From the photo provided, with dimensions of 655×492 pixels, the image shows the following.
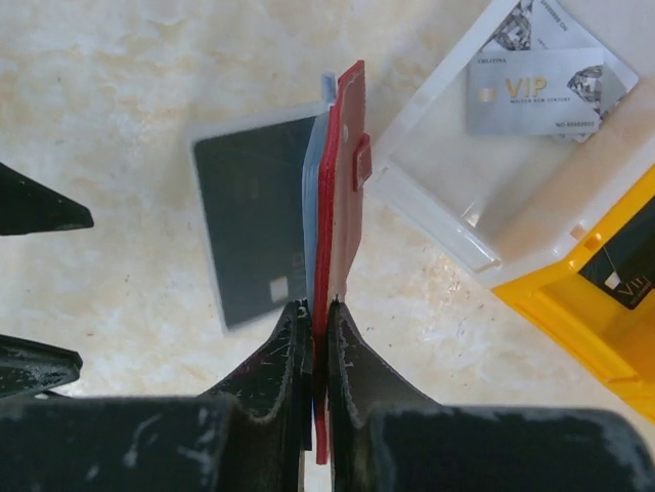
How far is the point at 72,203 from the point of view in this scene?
21.7cm

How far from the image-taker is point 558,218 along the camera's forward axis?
25.4 centimetres

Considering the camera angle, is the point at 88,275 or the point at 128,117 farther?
the point at 88,275

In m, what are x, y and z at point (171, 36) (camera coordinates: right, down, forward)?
(-0.110, -0.147, 0.311)

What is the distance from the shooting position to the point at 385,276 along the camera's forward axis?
0.33 m

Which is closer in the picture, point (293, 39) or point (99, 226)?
point (293, 39)

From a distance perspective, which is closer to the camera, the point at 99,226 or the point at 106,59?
the point at 106,59

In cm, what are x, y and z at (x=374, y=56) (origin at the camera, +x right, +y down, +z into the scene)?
(3.2, -12.9, 30.3)

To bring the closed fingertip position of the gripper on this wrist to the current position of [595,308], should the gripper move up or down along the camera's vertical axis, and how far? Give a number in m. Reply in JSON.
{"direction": "down", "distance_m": 0.024}

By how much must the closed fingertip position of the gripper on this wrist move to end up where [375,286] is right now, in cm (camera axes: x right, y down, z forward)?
(3.8, 0.9, 18.4)

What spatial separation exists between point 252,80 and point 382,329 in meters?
0.21

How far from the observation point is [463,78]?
11.78 inches

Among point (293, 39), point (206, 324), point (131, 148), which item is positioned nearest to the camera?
point (293, 39)

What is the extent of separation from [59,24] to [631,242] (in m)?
0.43

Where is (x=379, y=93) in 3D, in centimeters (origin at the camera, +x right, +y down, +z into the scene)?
(3.6, -10.5, 30.7)

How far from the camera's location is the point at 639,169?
9.03 inches

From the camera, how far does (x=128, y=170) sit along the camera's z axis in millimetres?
330

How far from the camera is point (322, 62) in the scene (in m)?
0.31

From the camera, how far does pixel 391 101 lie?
12.12 inches

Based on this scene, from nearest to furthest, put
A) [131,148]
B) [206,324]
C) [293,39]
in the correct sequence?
[293,39] → [131,148] → [206,324]

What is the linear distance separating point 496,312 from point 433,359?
6.0 cm

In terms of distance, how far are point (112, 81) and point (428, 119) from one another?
0.23 meters

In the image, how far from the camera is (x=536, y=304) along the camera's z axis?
0.28 meters

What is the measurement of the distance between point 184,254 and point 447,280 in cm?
20.0

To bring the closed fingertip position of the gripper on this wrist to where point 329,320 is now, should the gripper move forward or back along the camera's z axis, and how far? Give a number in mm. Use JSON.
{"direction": "back", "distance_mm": 28}

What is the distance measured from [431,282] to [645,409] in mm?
166

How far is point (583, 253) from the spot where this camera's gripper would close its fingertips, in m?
0.17
